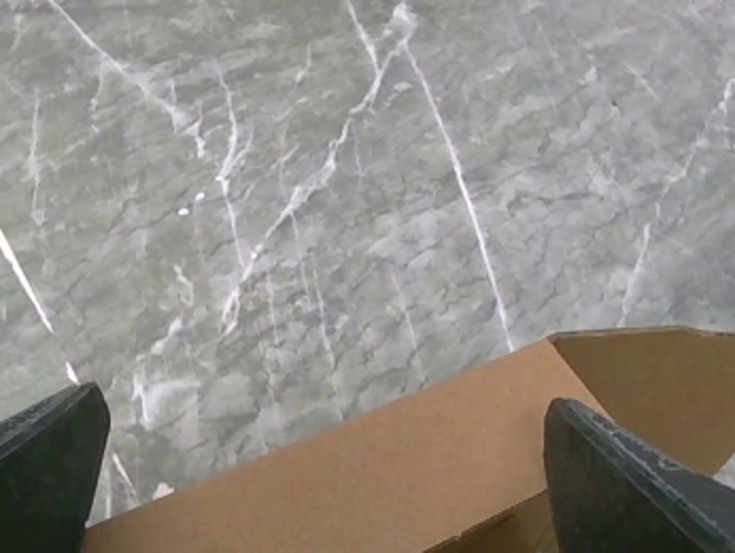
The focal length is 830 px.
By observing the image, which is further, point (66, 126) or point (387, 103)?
point (387, 103)

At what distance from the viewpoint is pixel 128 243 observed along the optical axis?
1.086ft

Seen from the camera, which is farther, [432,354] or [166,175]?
[166,175]

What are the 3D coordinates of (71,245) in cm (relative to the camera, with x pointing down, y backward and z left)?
(-1.2, -32.6, 11.7)

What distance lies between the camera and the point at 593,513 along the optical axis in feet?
0.389

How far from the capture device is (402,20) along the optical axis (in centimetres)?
44.2

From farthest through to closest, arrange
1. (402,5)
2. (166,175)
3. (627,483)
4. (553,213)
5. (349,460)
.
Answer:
1. (402,5)
2. (553,213)
3. (166,175)
4. (349,460)
5. (627,483)

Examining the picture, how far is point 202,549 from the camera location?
0.450ft

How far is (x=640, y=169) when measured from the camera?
407 millimetres

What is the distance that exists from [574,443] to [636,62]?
372 mm

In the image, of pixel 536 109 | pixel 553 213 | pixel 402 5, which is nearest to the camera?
pixel 553 213

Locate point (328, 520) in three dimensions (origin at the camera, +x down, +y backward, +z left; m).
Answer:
(0.043, -0.143, 0.007)

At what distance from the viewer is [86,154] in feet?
1.160

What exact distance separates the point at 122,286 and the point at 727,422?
21.7cm

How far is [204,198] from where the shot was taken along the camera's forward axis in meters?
0.351

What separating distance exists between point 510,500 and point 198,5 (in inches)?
13.47

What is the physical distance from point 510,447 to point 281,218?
212 mm

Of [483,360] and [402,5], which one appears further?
[402,5]

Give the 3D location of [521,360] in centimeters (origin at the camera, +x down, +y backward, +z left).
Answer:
(1.7, -17.2, -3.2)

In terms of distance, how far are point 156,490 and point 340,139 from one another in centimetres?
18.3

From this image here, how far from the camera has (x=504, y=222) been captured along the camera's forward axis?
0.371 m

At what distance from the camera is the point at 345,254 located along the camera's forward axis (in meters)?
0.347

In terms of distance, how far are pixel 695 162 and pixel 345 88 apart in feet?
0.582
